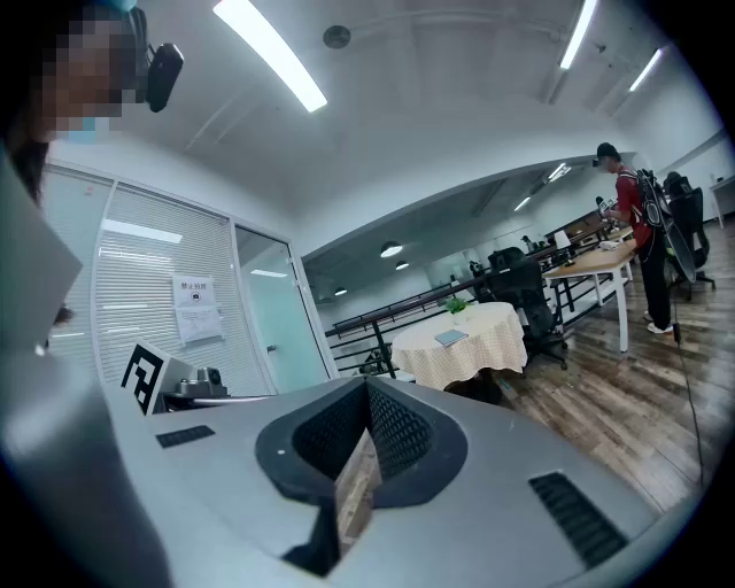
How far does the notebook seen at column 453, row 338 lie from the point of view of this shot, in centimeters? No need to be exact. About 94 centimeters from the camera.
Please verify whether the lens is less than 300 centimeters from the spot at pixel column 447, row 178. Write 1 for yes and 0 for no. 1
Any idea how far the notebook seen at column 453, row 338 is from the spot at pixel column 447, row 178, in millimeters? That's roughly 2068 millimeters.
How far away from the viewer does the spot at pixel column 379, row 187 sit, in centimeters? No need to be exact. The camera is 217 centimeters from the spot at pixel column 379, row 187.
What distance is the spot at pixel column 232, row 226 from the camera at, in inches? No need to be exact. It's 55 inches away.
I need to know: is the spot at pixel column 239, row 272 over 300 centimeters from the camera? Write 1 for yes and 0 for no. 0
